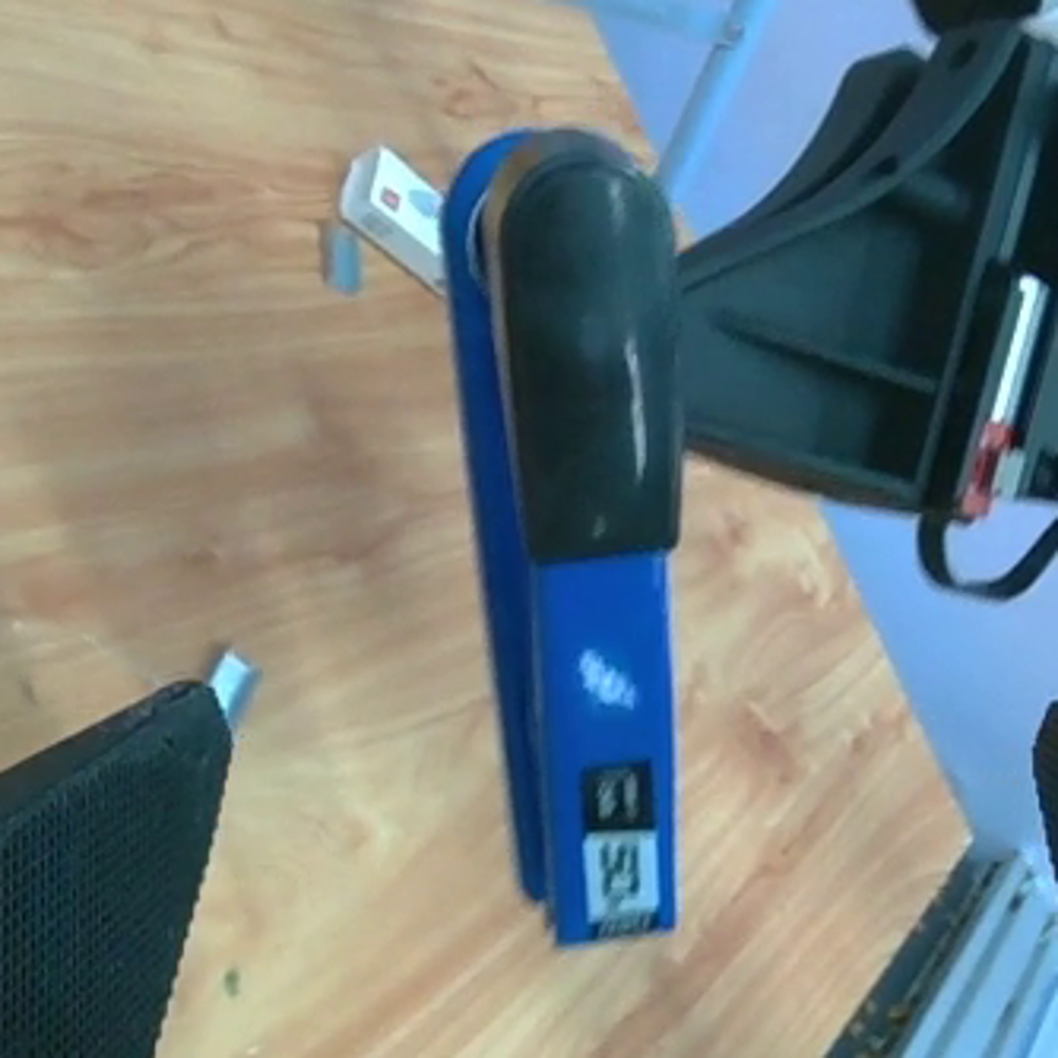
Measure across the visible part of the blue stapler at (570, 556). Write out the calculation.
Real size ~ 14.3 cm
Edge pixels: (556, 130), (584, 941)
Size in pixels = sqrt((584 - 556)**2 + (941 - 130)**2) = 811 px
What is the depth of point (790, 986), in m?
0.54
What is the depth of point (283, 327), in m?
0.45
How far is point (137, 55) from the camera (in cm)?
44.3
